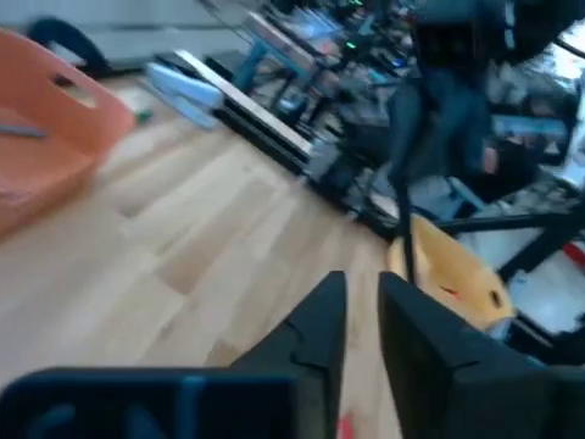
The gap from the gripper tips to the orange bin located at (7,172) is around 38 centimeters.
